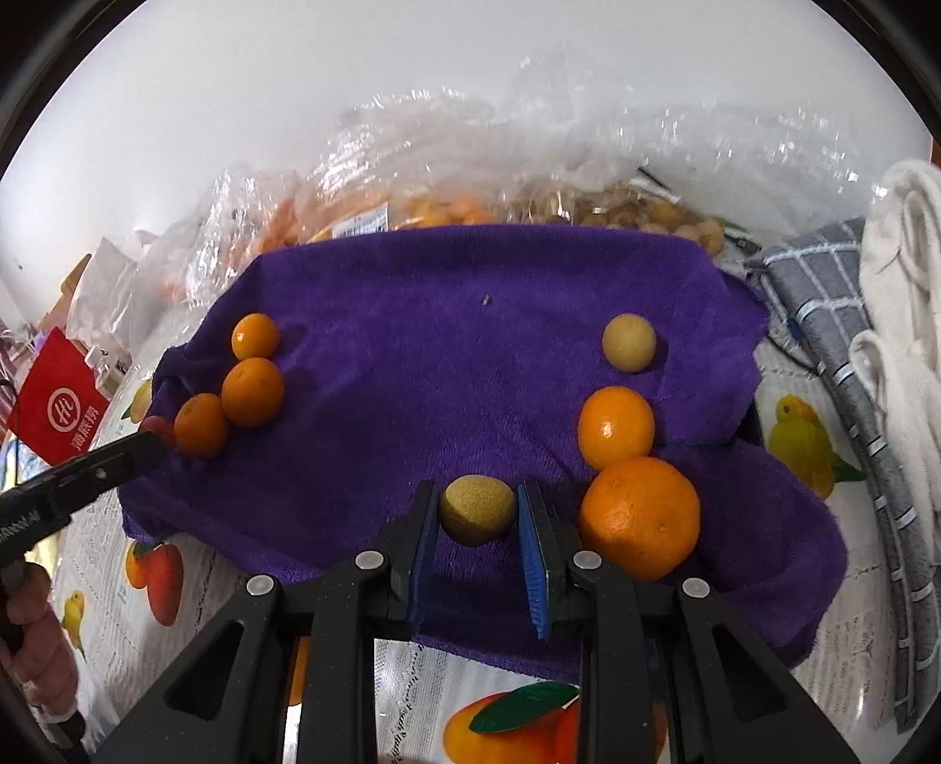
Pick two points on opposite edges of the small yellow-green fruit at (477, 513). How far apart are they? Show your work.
Real size: about 2.4 cm
Edge pixels: (474, 547), (481, 475)
Size in pixels = sqrt((481 - 474)^2 + (547 - 475)^2) = 72 px
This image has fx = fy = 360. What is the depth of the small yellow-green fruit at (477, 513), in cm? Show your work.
Depth = focal length * real size / size in pixels = 360 * 2.4 / 72 = 12.0 cm
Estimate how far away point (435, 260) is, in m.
0.218
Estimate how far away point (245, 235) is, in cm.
26.1
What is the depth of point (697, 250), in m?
0.165
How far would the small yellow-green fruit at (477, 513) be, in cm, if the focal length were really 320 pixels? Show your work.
Depth = focal length * real size / size in pixels = 320 * 2.4 / 72 = 10.7 cm
